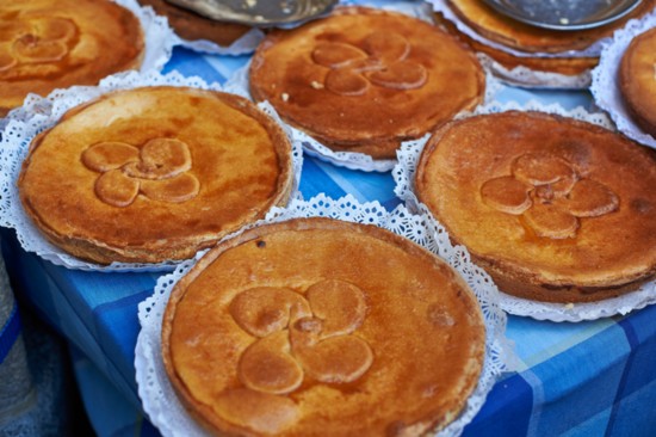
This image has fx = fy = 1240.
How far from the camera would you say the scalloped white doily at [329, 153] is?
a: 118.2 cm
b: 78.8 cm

a

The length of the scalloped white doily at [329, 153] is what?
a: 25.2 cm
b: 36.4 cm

a

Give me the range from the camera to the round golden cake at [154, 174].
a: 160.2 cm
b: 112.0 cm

b

